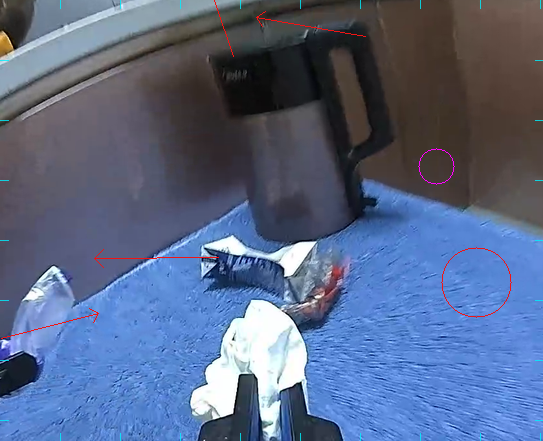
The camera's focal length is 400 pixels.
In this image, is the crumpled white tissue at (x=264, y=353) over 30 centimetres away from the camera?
nope
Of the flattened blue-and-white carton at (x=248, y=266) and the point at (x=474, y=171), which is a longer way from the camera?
the point at (x=474, y=171)
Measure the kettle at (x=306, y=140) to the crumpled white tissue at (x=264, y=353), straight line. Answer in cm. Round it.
33 centimetres
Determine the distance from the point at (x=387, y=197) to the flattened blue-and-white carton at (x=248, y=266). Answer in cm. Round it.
23 centimetres
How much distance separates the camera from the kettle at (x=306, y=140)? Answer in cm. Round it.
43 centimetres
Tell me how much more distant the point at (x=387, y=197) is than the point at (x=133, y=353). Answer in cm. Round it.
14 centimetres
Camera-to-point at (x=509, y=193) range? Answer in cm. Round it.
99 centimetres
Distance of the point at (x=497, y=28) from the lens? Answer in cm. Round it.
79 centimetres
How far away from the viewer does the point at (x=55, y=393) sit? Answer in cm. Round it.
35 centimetres
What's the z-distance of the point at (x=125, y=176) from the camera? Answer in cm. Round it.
52 centimetres
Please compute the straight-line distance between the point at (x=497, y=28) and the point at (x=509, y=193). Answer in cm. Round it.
47 centimetres
